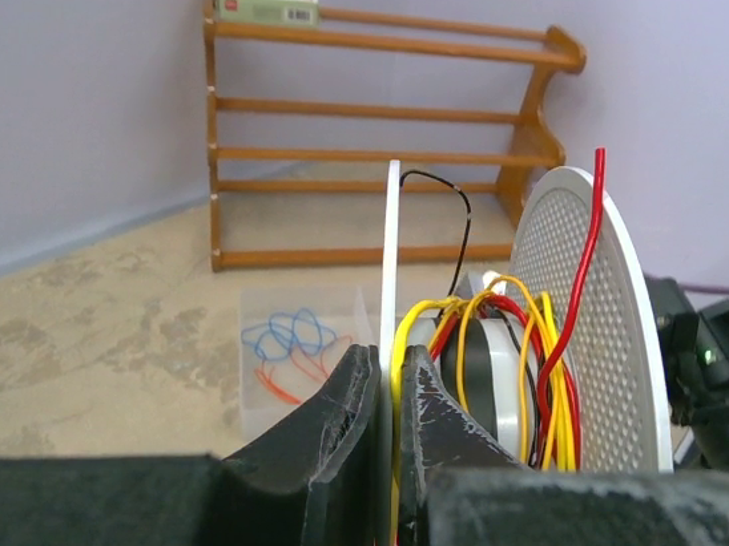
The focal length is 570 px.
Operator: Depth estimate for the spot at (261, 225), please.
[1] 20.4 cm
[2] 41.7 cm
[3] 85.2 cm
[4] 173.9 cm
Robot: [3]
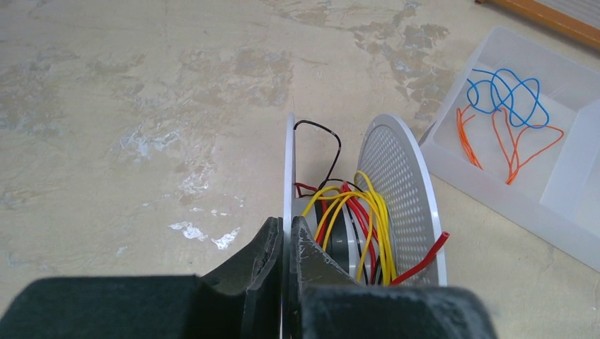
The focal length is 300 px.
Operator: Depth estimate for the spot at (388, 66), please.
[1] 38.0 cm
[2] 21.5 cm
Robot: [1]
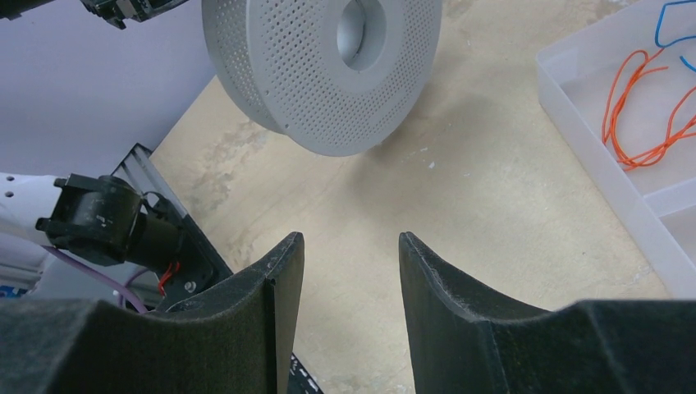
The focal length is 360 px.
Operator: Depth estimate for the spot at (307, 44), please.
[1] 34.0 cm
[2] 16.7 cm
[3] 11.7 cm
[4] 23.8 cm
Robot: [4]
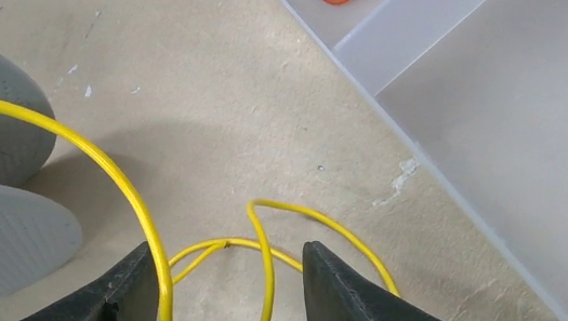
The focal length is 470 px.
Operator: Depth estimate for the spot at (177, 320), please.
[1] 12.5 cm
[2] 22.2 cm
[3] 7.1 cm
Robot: [2]
